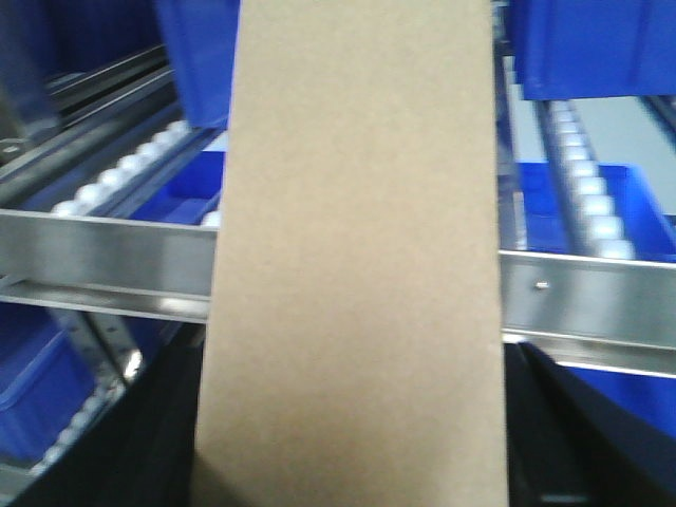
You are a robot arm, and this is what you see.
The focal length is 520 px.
Distance from camera to pixel <281, 176>: does it exceed 20 cm?
no
Report the depth value at the box at <355, 211>. (in cm) Round it.
9 cm
Checking: how far is pixel <265, 276> from my camera right now? (in cm) Round it.
9 cm
The box at <355, 211> from the steel rail at <95, 258>, distance? (in cm) Round it.
45 cm
How far are pixel <177, 306> and pixel <562, 351> from each other? (in cm) Round it.
34 cm
